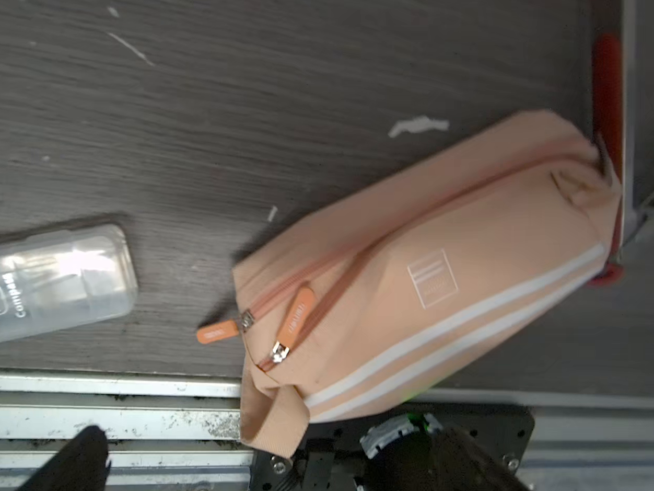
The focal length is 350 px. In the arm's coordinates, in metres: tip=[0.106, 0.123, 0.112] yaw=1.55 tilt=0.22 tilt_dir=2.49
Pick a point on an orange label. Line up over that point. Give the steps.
Orange label: pixel (212, 333)
Going straight down, the gripper lands at: (270, 299)
Gap right in the picture ≈ -0.030 m
Gap up in the picture ≈ -0.023 m
Picture right, in the arm's axes = (cos(yaw), sin(yaw)) = (cos(1.55), sin(1.55)) = (0.021, 1.000)
Picture up, in the arm's axes = (-sin(yaw), cos(yaw)) = (-1.000, 0.021)
Move = gap right · picture right + gap up · picture up = -0.030 · (0.021, 1.000) + (-0.023) · (-1.000, 0.021) = (0.022, -0.030) m
Goal = tip + move = (0.106, 0.123) + (0.022, -0.030) = (0.128, 0.093) m
Length of the move = √(0.022² + (-0.030)²) = 0.037 m
Already lined up (within 0.02 m)? 0.037 ≥ 0.02, so no
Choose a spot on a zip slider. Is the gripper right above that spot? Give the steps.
Zip slider: pixel (302, 305)
Going straight down, the gripper lands at: (270, 299)
Gap right in the picture ≈ 0.016 m
Gap up in the picture ≈ -0.002 m
Picture right, in the arm's axes = (cos(yaw), sin(yaw)) = (cos(1.55), sin(1.55)) = (0.021, 1.000)
Picture up, in the arm's axes = (-sin(yaw), cos(yaw)) = (-1.000, 0.021)
Move = gap right · picture right + gap up · picture up = 0.016 · (0.021, 1.000) + (-0.002) · (-1.000, 0.021) = (0.002, 0.016) m
Goal = tip + move = (0.106, 0.123) + (0.002, 0.016) = (0.108, 0.139) m
Length of the move = √(0.002² + 0.016²) = 0.016 m
Lined up (within 0.02 m)? 0.016 < 0.02, so yes
